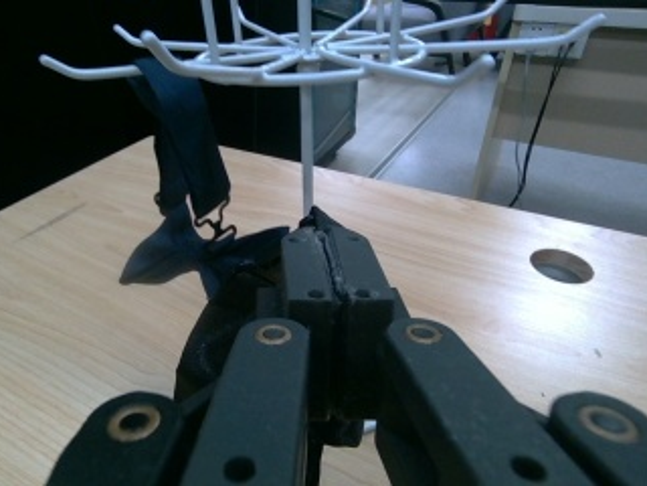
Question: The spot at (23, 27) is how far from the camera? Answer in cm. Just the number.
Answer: 91.5

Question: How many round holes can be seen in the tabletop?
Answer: One

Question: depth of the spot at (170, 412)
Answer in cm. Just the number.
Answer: 5.6

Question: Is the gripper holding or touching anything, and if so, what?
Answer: Some dark, black fabric

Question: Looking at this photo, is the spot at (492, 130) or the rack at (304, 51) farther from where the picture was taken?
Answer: spot at (492, 130)

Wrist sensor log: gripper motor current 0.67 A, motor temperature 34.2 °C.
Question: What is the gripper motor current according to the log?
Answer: 0.67 A

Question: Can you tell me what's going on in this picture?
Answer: A black robot gripper is over a light wooden table, in front of a white metal rack with curved hooks that has a dark blue bow tie hanging from it.

